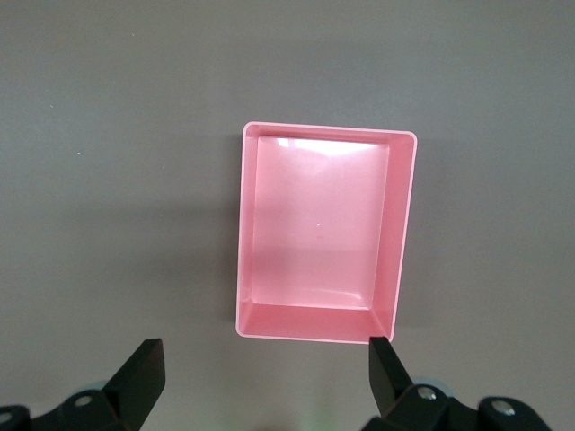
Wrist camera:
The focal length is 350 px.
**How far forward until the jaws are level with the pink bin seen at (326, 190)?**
43.5 centimeters

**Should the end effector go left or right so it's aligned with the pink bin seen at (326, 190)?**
Right

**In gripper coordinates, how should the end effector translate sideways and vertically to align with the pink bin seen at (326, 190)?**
Right: 7.7 centimeters, up: 5.4 centimeters

